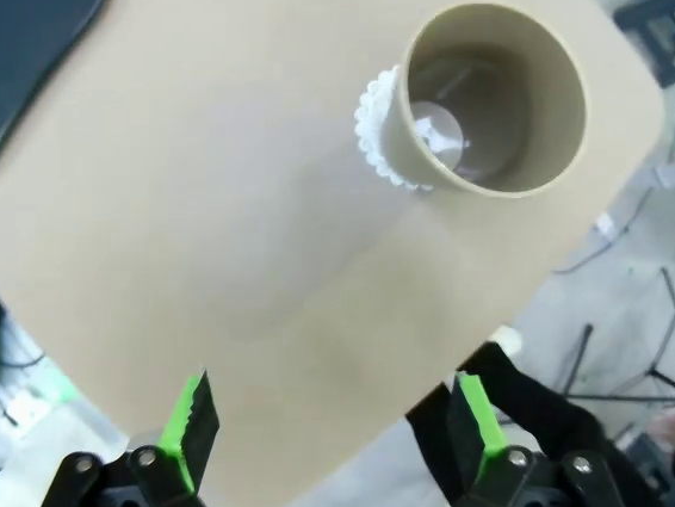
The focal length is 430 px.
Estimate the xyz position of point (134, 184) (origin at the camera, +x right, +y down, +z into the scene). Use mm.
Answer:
(-163, -56, 318)

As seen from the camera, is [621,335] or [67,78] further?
[621,335]

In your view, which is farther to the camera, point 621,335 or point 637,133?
point 621,335

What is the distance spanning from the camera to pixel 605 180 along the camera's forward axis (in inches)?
12.68

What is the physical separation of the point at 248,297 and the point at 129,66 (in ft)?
0.712

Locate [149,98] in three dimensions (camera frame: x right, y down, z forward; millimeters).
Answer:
(-150, -125, 310)

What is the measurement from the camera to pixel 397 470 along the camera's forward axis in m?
1.232

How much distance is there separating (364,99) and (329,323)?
0.175 metres

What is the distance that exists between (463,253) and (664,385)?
1583 millimetres

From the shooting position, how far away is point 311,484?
1.183ft

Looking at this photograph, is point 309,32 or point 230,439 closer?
point 309,32

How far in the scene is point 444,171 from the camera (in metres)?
0.168

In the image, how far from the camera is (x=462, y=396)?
0.119 m

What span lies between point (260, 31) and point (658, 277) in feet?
4.940

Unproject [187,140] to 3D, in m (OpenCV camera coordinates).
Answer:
(-0.116, -0.089, 0.315)

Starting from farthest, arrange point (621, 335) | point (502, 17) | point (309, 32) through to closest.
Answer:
point (621, 335) → point (309, 32) → point (502, 17)

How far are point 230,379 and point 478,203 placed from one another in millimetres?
246

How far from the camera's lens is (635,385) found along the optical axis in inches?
49.95

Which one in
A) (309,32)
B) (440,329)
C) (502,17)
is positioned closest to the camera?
(502,17)

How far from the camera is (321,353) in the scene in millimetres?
339

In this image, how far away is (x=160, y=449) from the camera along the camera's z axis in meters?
0.095

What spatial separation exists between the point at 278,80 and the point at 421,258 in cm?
17.5

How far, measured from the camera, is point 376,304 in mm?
334
